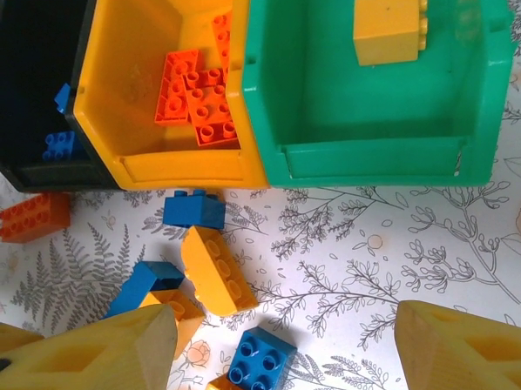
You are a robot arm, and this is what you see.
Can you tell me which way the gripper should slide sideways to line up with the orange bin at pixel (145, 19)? left
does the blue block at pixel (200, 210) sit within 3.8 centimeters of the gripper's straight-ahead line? no
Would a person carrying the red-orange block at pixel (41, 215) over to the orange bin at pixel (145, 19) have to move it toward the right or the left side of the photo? right
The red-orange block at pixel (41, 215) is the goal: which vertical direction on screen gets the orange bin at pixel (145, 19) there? down
